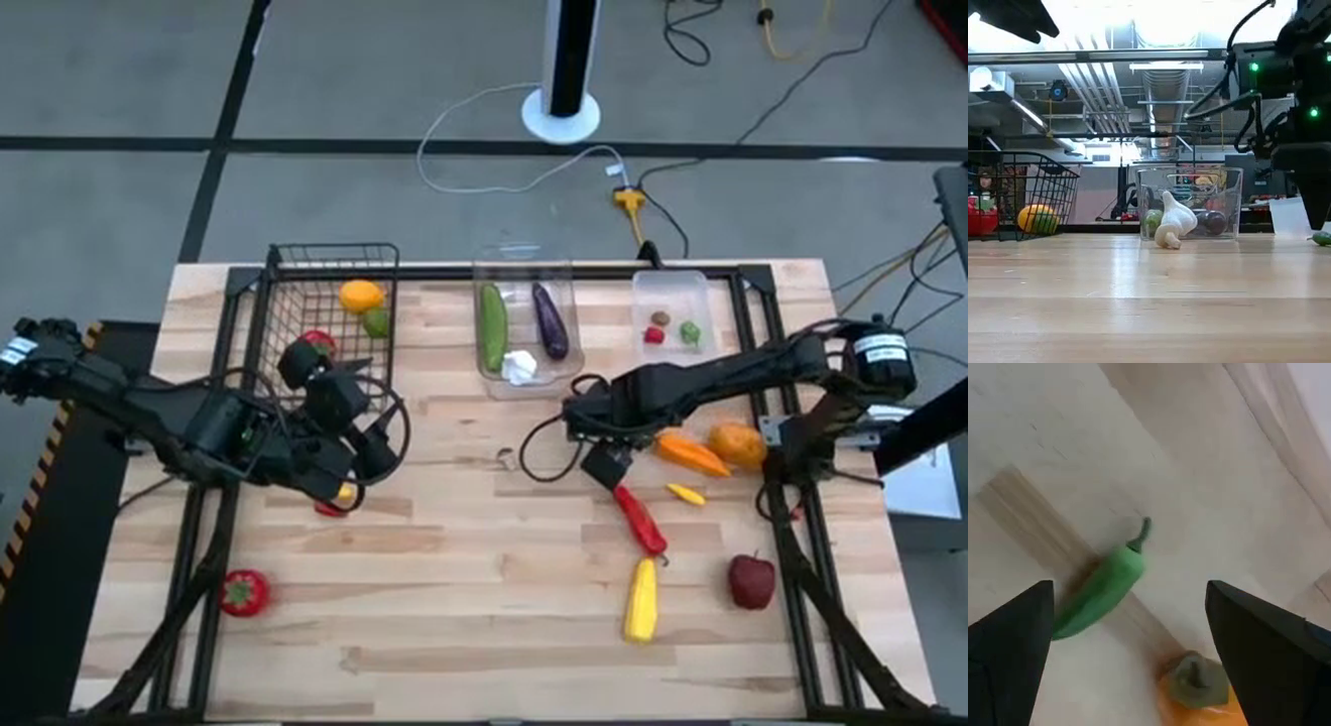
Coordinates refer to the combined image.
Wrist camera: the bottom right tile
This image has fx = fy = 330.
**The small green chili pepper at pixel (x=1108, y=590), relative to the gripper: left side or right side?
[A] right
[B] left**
B

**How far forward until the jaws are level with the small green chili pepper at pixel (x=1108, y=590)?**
1.2 cm.

